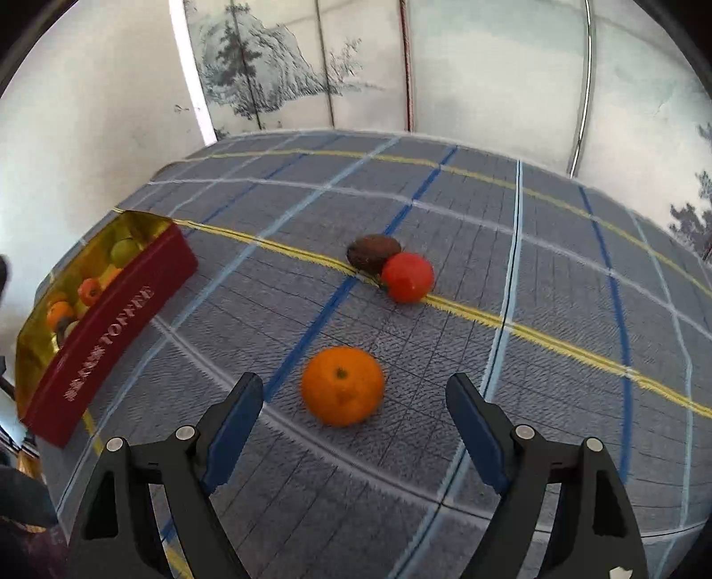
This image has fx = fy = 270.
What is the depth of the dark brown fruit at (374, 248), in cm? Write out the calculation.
Physical size: about 3.1 cm
Edge pixels: (355, 269), (387, 235)
Size in the image = sqrt((387 - 355)^2 + (269 - 235)^2) = 47 px
Depth = focal length * physical size / size in the image = 270 * 3.1 / 47 = 17.8 cm
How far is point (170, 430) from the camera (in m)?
0.122
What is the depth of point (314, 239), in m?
0.221
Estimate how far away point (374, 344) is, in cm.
15.2
